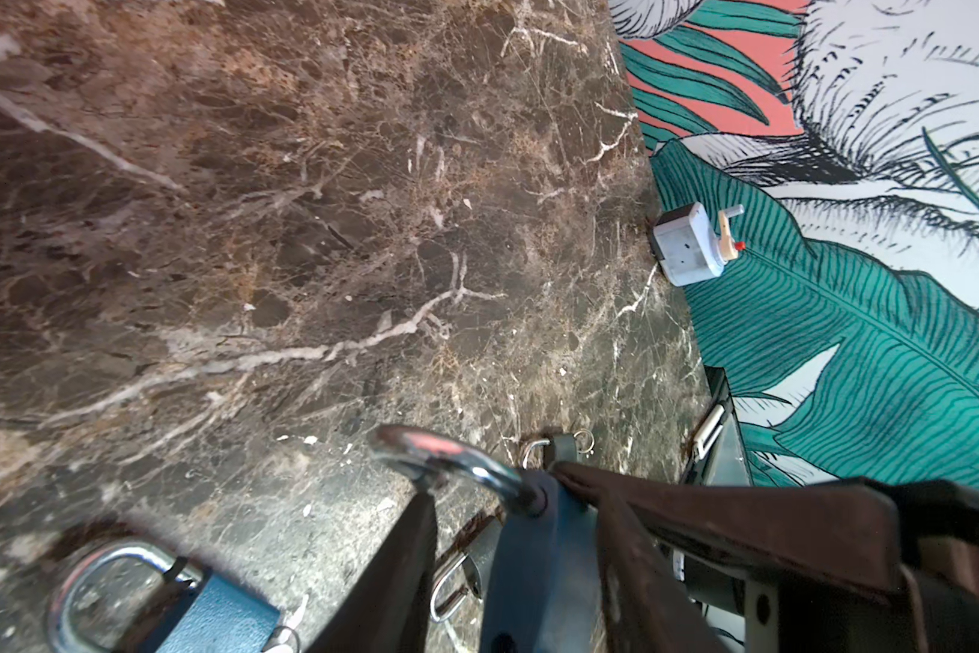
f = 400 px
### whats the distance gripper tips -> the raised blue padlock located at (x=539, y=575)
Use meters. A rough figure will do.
~0.02 m

